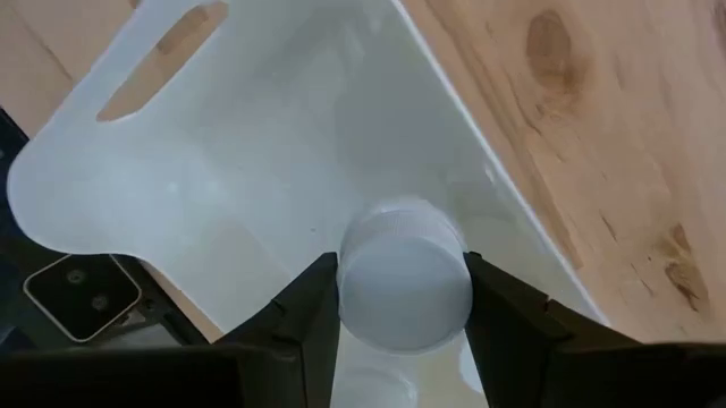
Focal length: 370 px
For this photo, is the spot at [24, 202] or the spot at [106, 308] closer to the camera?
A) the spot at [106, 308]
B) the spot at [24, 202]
B

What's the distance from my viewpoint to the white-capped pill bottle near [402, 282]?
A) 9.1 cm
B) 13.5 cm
A

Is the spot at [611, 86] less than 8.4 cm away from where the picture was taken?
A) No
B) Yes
A

